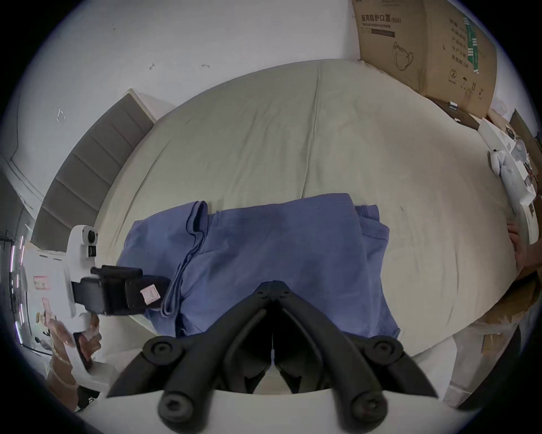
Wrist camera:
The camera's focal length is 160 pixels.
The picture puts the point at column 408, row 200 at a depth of 15.8cm.
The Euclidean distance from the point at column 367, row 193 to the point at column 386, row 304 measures 13.2cm.
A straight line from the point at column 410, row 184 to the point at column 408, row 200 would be 3.1cm long.
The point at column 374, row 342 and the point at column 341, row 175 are 19.8cm apart.
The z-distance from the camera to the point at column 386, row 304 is 11.7cm.
